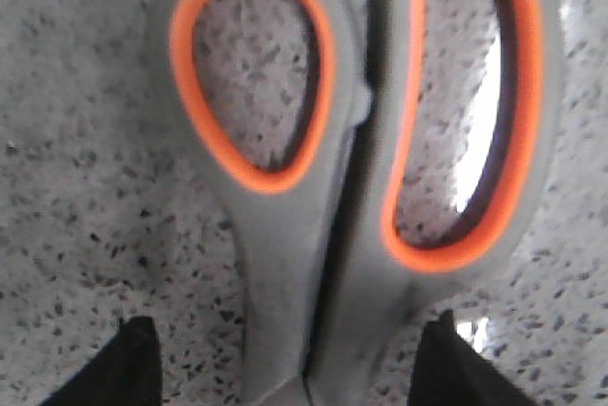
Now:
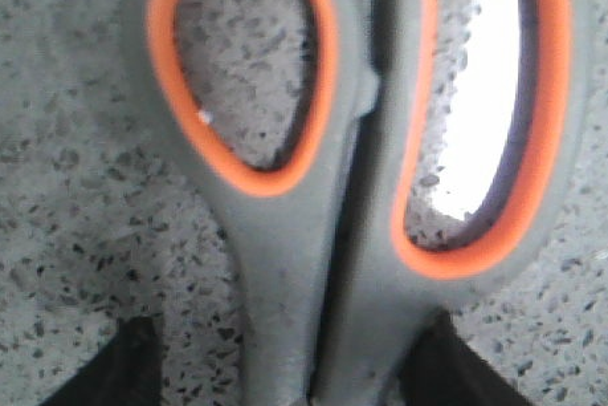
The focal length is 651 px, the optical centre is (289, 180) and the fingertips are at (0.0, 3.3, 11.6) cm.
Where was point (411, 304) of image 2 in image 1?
[398, 293]
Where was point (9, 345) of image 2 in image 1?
[32, 324]
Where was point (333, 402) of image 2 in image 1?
[325, 381]
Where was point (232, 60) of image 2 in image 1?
[232, 71]
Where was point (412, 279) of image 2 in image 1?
[399, 271]
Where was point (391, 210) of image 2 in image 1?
[381, 209]
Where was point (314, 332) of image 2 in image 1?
[310, 316]
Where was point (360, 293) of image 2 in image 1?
[353, 283]
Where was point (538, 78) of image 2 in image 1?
[516, 96]
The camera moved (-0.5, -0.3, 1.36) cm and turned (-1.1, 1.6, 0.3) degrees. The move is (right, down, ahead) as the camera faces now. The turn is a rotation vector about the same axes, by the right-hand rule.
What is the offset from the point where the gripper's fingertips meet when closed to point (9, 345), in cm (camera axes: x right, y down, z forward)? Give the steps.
In image 1: (32, 324)
Lens distortion: small
Corrected for the turn = (32, 324) rotated by (1.1, -1.6, -0.3) degrees = (13, 314)
Parallax in y = 314 - 345 = -31 px
Pixels from centre = 314 - 180 = 134 px
Depth = (focal length * move down - pixels from centre * move ahead) / parallax = (651 * (-0.3) - 134 * 1.36) / (-31) = (-195.3 - 182.24) / (-31) = -377.54 / (-31) = 12.2 cm
Right of the camera = (x - centre x) * depth / focal length = (9 - 289) * 12.2 / 651 = -5.2 cm
Down from the camera = (y - centre y) * depth / focal length = (345 - 180) * 12.2 / 651 = 3.1 cm
From the fingertips = (right, down, depth) - fingertips = (-5.2, 3.1, 12.2) - (0.0, 3.3, 11.6) = (-5.2, -0.2, 0.6) cm
Is that point where the fingertips would close? no
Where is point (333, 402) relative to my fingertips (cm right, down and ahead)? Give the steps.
In image 1: (325, 381)
Lens distortion: small
Corrected for the turn = (325, 381) rotated by (1.1, -1.6, -0.3) degrees = (308, 367)
Parallax in y = 367 - 402 = -35 px
Pixels from centre = 367 - 180 = 187 px
Depth = (focal length * move down - pixels from centre * move ahead) / parallax = (651 * (-0.3) - 187 * 1.36) / (-35) = (-195.3 - 254.32) / (-35) = -449.62 / (-35) = 12.8 cm
Right of the camera = (x - centre x) * depth / focal length = (333 - 289) * 12.8 / 651 = 0.9 cm
Down from the camera = (y - centre y) * depth / focal length = (402 - 180) * 12.8 / 651 = 4.4 cm
From the fingertips = (right, down, depth) - fingertips = (0.9, 4.4, 12.8) - (0.0, 3.3, 11.6) = (0.9, 1.1, 1.2) cm
Is that point where the fingertips would close? maybe
